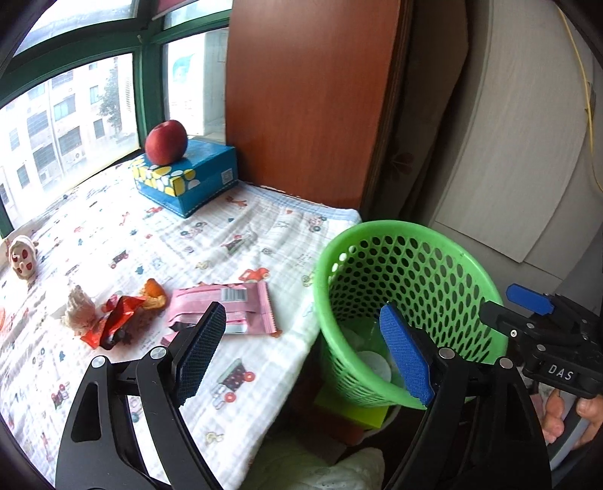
From where this photo was taken, how far away is the red wrapper near (111, 320)? [centimeters] Number only.
19.2

From where this photo was taken, how far away is the orange peel near (153, 296)? [centimeters] Number only.
24.1

From where this photo was taken, how far away is pixel (152, 149)? [centimeters] Number only.
33.0

From where this photo was taken, how far away is the red apple near (166, 141)? [centimeters] Number only.
33.3

From where this photo was taken, how far away is the blue tissue box near (189, 177)? [centimeters] Number only.
34.8

From where this photo was taken, how far away is pixel (201, 259)? [centimeters] Number only.
31.6

